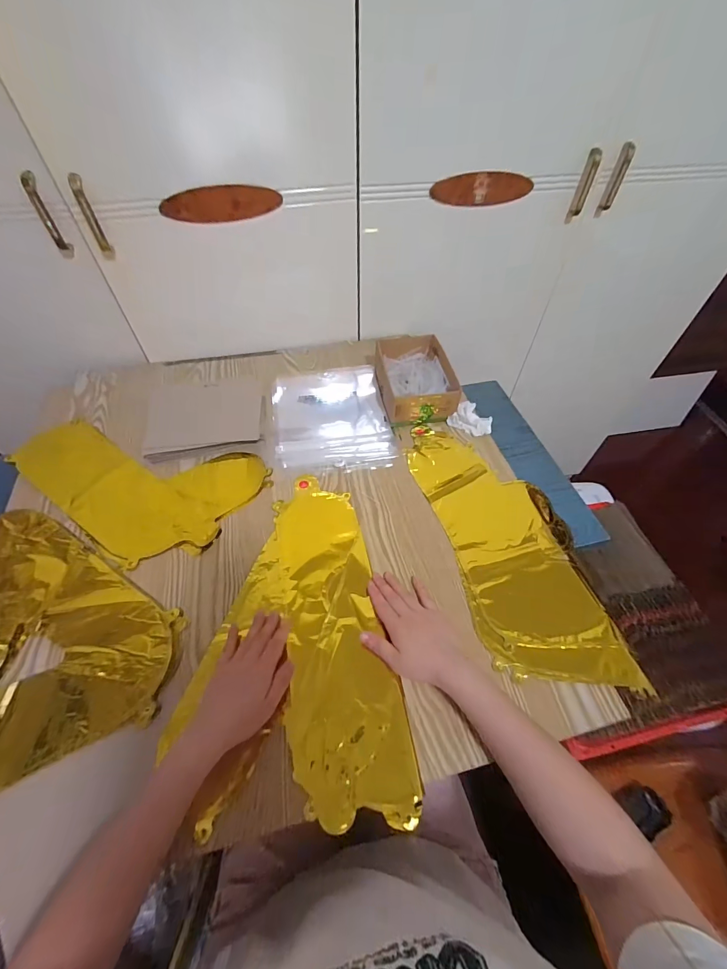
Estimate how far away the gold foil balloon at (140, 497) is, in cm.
61.3
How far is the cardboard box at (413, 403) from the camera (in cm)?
72.0
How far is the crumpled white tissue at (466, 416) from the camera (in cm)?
68.5
